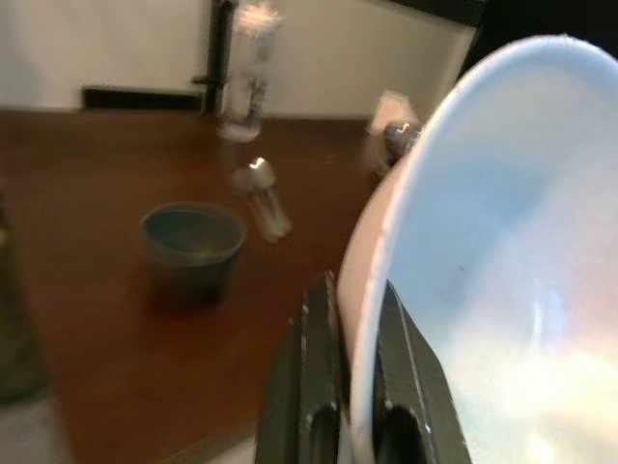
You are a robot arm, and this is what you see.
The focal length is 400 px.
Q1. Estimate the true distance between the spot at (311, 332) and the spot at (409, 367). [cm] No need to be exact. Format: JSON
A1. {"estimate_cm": 2}

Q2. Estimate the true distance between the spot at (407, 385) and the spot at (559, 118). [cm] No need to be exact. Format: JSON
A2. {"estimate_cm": 9}

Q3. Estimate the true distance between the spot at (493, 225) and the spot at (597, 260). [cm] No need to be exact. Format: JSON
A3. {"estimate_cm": 4}

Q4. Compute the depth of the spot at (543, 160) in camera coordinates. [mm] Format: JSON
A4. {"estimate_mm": 124}

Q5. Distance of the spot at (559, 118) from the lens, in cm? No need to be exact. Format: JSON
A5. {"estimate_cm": 11}

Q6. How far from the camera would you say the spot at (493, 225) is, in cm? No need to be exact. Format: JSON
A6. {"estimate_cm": 13}

